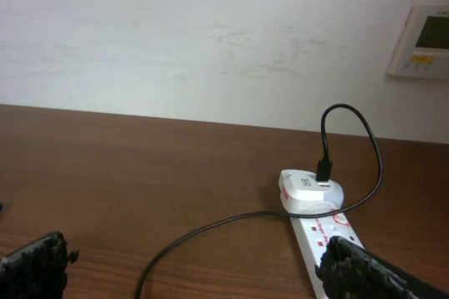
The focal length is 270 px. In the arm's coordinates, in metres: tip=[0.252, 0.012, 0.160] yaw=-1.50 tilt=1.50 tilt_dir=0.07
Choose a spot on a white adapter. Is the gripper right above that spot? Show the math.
White adapter: pixel (308, 198)
Spot straight below the gripper: below the image
Error right in the image ≈ 0.135 m
Error up in the image ≈ 0.189 m
Image right, in the arm's axes = (cos(yaw), sin(yaw)) = (cos(-1.50), sin(-1.50)) = (0.071, -0.997)
Image up, in the arm's axes = (-sin(yaw), cos(yaw)) = (0.997, 0.071)
Move = error right × image right + error up × image up = 0.135 × (0.071, -0.997) + 0.189 × (0.997, 0.071) = (0.198, -0.121) m
New position = tip + move = (0.252, 0.012) + (0.198, -0.121) = (0.450, -0.109) m
Length of the move = √(0.198² + (-0.121)²) = 0.232 m
Lined up (within 0.02 m)? 0.232 ≥ 0.02, so no
